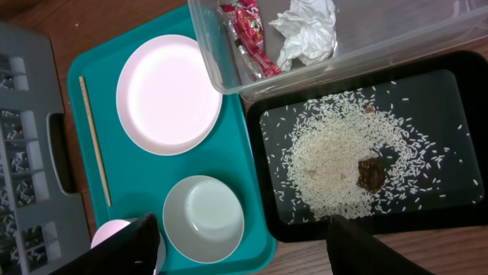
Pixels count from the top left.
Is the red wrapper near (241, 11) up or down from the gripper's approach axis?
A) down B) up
B
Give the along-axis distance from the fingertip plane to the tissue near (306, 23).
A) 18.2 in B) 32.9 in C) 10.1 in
C
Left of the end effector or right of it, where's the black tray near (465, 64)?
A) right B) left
A
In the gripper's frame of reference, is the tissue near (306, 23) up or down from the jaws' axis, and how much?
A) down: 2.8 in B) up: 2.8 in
B
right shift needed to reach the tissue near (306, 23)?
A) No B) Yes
B
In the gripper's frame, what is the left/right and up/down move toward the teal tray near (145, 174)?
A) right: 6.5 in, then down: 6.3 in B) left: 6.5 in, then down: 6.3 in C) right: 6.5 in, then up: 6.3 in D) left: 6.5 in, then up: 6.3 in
B
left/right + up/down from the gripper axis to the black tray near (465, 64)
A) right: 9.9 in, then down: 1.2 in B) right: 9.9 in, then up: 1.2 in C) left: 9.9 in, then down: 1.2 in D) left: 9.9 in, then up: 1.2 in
B
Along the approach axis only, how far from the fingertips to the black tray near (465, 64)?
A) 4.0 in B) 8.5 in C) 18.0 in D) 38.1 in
B
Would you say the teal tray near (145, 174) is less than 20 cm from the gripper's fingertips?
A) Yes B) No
B
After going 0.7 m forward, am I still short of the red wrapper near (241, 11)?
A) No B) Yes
A
